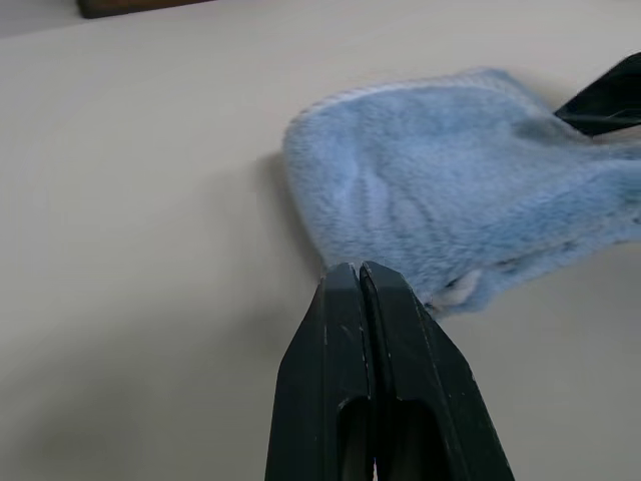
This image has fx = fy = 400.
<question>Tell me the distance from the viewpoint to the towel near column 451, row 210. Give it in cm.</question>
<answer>14.3 centimetres.</answer>
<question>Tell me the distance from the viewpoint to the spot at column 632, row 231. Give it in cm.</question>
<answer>15.4 centimetres.</answer>
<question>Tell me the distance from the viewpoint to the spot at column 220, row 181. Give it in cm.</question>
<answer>20.2 centimetres.</answer>
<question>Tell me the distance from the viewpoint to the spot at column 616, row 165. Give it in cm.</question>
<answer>14.3 centimetres.</answer>
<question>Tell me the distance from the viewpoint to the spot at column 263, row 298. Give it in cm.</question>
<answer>15.3 centimetres.</answer>
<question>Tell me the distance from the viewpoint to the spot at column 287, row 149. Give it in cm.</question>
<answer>17.1 centimetres.</answer>
